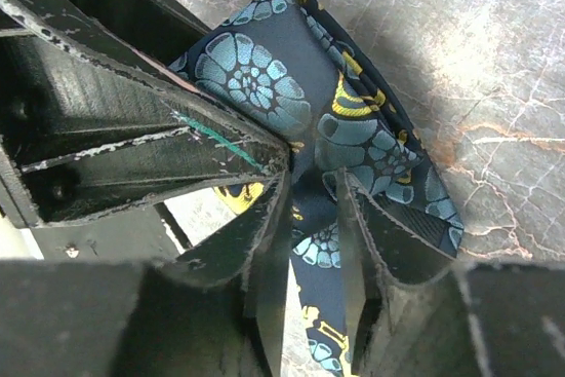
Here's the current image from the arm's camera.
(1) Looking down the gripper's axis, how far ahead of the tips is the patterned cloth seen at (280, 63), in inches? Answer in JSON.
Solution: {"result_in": 0.9}
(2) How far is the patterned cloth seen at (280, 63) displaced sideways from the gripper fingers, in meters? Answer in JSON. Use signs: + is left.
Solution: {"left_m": 0.010}
